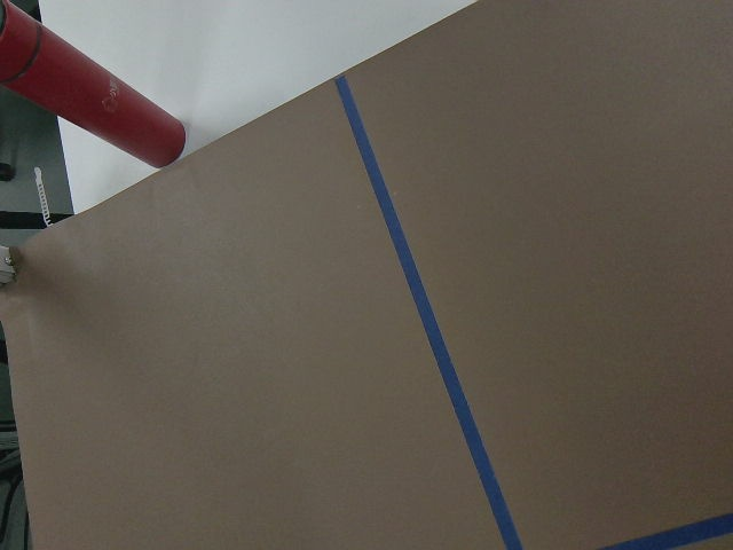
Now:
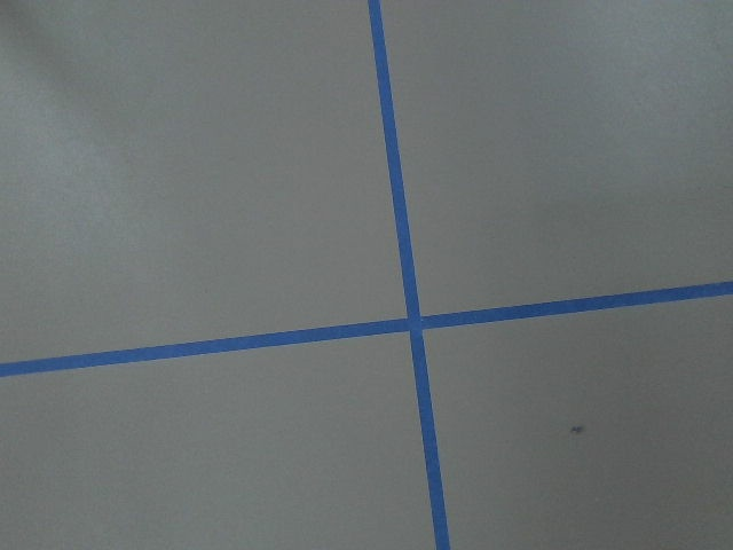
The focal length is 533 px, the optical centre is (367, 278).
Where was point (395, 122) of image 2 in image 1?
[441, 329]
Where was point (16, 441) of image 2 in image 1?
out of view
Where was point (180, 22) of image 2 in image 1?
[210, 279]
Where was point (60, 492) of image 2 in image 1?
out of view
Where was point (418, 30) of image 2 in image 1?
[440, 217]
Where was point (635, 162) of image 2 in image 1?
out of view
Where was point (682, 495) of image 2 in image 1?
out of view
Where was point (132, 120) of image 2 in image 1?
[188, 392]
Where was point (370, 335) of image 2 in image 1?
out of view
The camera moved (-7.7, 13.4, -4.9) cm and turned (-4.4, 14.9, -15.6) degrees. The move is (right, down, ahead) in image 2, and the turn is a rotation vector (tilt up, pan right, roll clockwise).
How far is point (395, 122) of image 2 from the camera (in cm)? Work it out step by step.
In image 1: (441, 329)
Lens distortion: small
Without the rotation = (441, 329) rotated by (4.4, -14.9, 15.6) degrees = (292, 287)
Disparity in y = 287 - 122 = 165 px
Pixels from centre = 287 - 278 = 9 px
Depth = (focal length * move down - pixels from centre * move ahead) / disparity = (533 * 13.4 - 9 * (-4.9)) / 165 = (7142.2 - (-44.1)) / 165 = 7186.3 / 165 = 43.6 cm
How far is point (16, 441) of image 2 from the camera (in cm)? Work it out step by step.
In image 1: out of view, so can't triangulate
Estimated depth ≈ 39.9 cm
